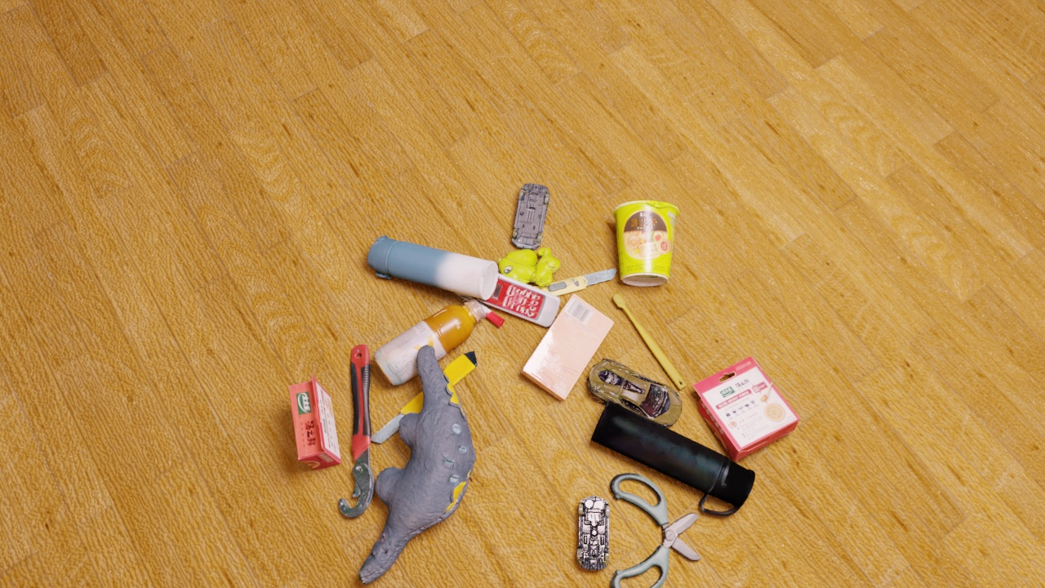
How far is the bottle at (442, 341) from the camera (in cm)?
120.2
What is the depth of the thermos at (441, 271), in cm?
123.2
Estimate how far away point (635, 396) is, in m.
1.168
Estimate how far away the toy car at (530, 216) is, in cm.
130.4
